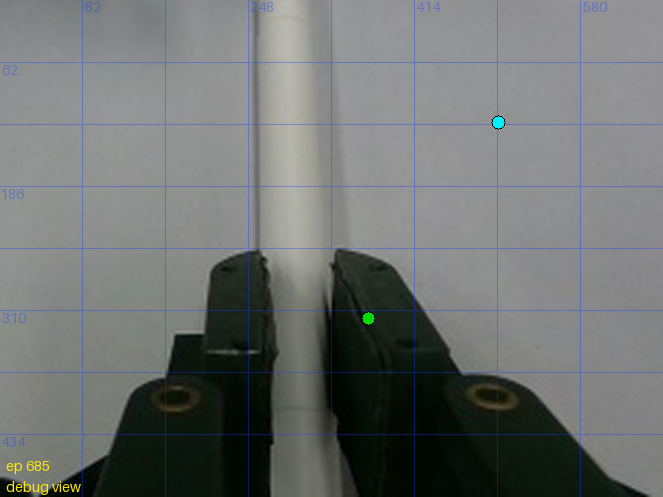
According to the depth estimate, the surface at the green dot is 79 millimetres from the camera.
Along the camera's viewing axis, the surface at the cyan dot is 141 millimetres out.
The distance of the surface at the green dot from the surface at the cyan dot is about 79 millimetres.
